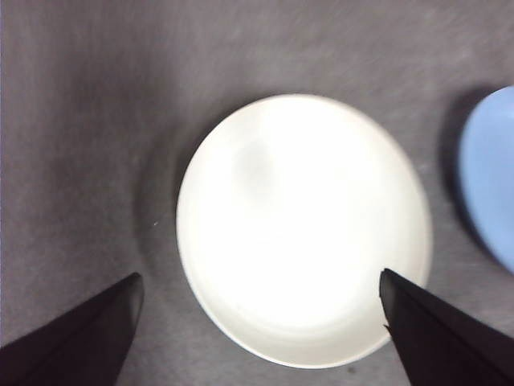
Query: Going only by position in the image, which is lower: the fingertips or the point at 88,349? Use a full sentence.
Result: The point at 88,349 is lower in the image.
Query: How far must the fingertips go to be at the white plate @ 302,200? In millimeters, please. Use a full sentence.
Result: The white plate @ 302,200 is located 183 millimeters from the end effector's fingertips.
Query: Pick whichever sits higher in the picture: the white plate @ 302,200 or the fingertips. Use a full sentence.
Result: In the picture, the white plate @ 302,200 appears higher than the fingertips.
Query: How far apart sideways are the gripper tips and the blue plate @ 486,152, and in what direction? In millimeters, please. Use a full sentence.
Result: The arm's lateral step to align the jaws with the blue plate @ 486,152 is 222 millimeters right.
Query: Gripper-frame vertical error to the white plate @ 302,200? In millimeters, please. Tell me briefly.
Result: Move the gripper 40 millimeters down.
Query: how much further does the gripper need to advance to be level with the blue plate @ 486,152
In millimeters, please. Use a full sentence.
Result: Counting only the direction the gripper points, the blue plate @ 486,152 is ahead of the jaw tips by 252 millimeters.
